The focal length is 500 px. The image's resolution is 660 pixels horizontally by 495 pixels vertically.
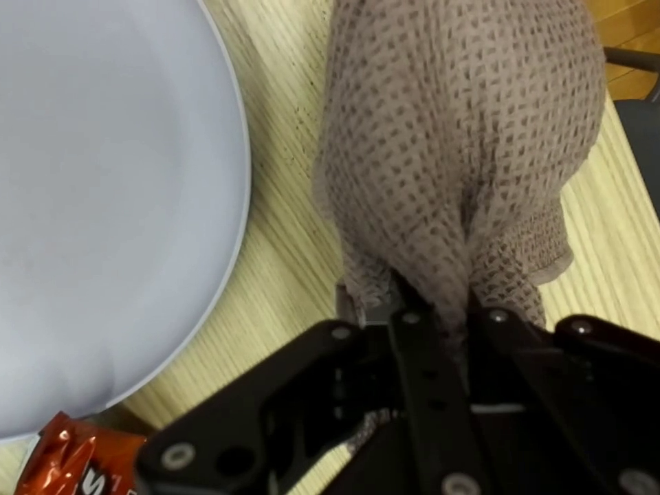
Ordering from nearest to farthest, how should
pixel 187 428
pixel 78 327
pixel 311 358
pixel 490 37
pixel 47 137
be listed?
pixel 187 428 < pixel 311 358 < pixel 490 37 < pixel 47 137 < pixel 78 327

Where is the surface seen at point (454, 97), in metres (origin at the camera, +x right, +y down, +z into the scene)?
(0.035, -0.042, 0.138)

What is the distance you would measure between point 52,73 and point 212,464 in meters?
0.205

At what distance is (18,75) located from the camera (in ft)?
0.717

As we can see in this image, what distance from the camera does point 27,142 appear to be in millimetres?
225

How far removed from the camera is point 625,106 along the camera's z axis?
578mm

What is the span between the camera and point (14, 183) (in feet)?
0.749

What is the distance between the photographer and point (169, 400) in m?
0.267

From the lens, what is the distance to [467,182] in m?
0.147

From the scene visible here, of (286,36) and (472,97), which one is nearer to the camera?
(472,97)

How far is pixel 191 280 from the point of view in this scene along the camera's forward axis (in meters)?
0.246

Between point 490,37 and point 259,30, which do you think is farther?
point 259,30

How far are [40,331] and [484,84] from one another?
0.749 feet

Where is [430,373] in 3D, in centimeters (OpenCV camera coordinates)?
(1.9, 2.4, 9.5)

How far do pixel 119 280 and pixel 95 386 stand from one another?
5.4cm

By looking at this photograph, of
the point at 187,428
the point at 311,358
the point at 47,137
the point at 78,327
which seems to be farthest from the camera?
the point at 78,327

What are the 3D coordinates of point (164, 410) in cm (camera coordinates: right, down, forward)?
(-8.7, 8.6, 26.8)

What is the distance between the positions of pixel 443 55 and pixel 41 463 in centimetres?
22.9

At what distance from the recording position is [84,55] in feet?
0.721

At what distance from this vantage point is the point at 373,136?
0.137 m

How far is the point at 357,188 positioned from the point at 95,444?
17.8 cm

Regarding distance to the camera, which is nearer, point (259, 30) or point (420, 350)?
point (420, 350)

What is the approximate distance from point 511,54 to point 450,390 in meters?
0.096
